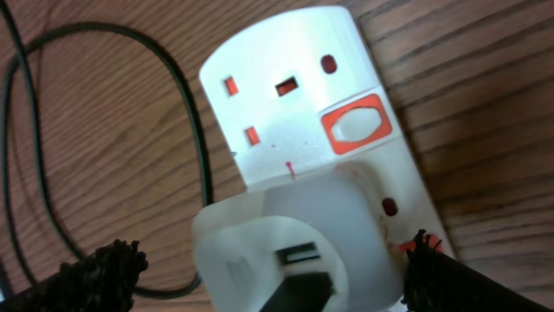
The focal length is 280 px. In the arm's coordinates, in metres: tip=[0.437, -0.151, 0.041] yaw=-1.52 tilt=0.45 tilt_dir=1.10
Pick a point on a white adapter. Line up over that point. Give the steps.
White adapter: at (286, 229)
Spot straight below the gripper: (274, 258)
Error right in the picture ≈ 0.008 m
Error up in the picture ≈ 0.017 m
Picture right, in the arm's axes = (cos(yaw), sin(yaw)) = (cos(-1.52), sin(-1.52)) = (0.051, -0.999)
Picture up, in the arm's axes = (-sin(yaw), cos(yaw)) = (0.999, 0.051)
Move = error right × picture right + error up × picture up = 0.008 × (0.051, -0.999) + 0.017 × (0.999, 0.051) = (0.017, -0.007) m
Target = tip + move = (0.437, -0.151) + (0.017, -0.007) = (0.454, -0.158) m
Length of the move = √(0.017² + (-0.007)²) = 0.018 m
Lined up to begin with (within 0.02 m)? 0.018 < 0.02, so yes
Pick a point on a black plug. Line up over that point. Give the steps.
Black plug: at (304, 288)
Spot straight below the gripper: (274, 258)
Error right in the picture ≈ 0.015 m
Error up in the picture ≈ 0.004 m
Picture right, in the arm's axes = (cos(yaw), sin(yaw)) = (cos(-1.52), sin(-1.52)) = (0.051, -0.999)
Picture up, in the arm's axes = (-sin(yaw), cos(yaw)) = (0.999, 0.051)
Move = error right × picture right + error up × picture up = 0.015 × (0.051, -0.999) + 0.004 × (0.999, 0.051) = (0.005, -0.015) m
Target = tip + move = (0.437, -0.151) + (0.005, -0.015) = (0.442, -0.166) m
Length of the move = √(0.005² + (-0.015)²) = 0.016 m
Lined up to begin with (within 0.02 m)? 0.016 < 0.02, so yes
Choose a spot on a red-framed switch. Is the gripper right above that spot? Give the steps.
Red-framed switch: at (353, 125)
Spot straight below the gripper: (274, 258)
Error right in the picture ≈ 0.020 m
Error up in the picture ≈ 0.043 m
Picture right, in the arm's axes = (cos(yaw), sin(yaw)) = (cos(-1.52), sin(-1.52)) = (0.051, -0.999)
Picture up, in the arm's axes = (-sin(yaw), cos(yaw)) = (0.999, 0.051)
Move = error right × picture right + error up × picture up = 0.020 × (0.051, -0.999) + 0.043 × (0.999, 0.051) = (0.044, -0.018) m
Target = tip + move = (0.437, -0.151) + (0.044, -0.018) = (0.481, -0.169) m
Length of the move = √(0.044² + (-0.018)²) = 0.048 m
Lined up (within 0.02 m)? 0.048 ≥ 0.02, so no
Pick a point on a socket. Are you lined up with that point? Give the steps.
Socket: at (294, 95)
Spot straight below the gripper: (274, 258)
Error right in the picture ≈ -0.001 m
Error up in the picture ≈ 0.053 m
Picture right, in the arm's axes = (cos(yaw), sin(yaw)) = (cos(-1.52), sin(-1.52)) = (0.051, -0.999)
Picture up, in the arm's axes = (-sin(yaw), cos(yaw)) = (0.999, 0.051)
Move = error right × picture right + error up × picture up = -0.001 × (0.051, -0.999) + 0.053 × (0.999, 0.051) = (0.053, 0.004) m
Target = tip + move = (0.437, -0.151) + (0.053, 0.004) = (0.490, -0.147) m
Length of the move = √(0.053² + 0.004²) = 0.053 m
Lined up (within 0.02 m)? 0.053 ≥ 0.02, so no
